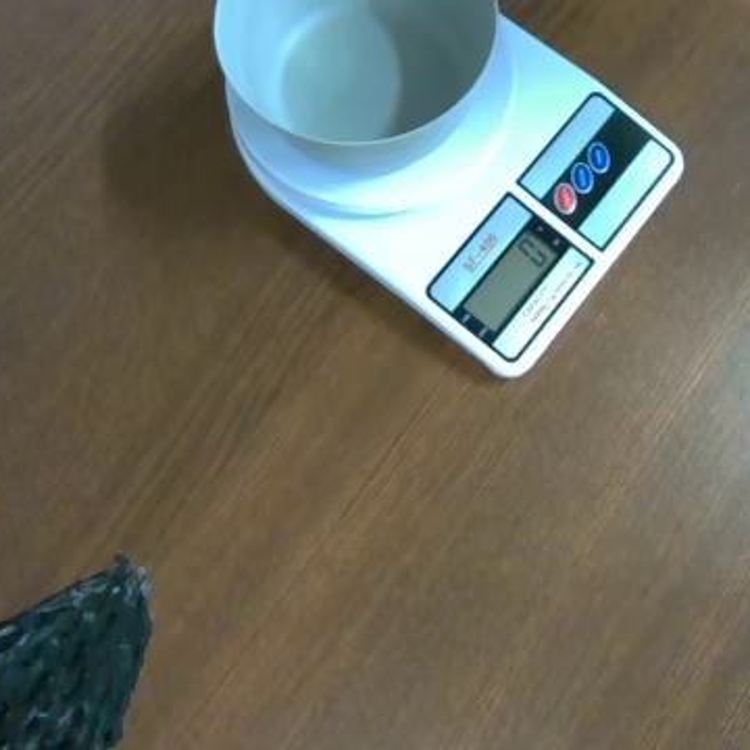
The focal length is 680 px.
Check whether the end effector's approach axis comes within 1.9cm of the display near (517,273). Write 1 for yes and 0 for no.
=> 0
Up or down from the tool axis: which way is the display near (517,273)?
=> You'd move down.
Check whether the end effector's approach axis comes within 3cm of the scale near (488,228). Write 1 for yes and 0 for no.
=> 1
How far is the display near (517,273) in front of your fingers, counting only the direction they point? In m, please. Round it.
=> The display near (517,273): 0.25m.
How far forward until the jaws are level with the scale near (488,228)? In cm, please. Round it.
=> Approx. 26cm.
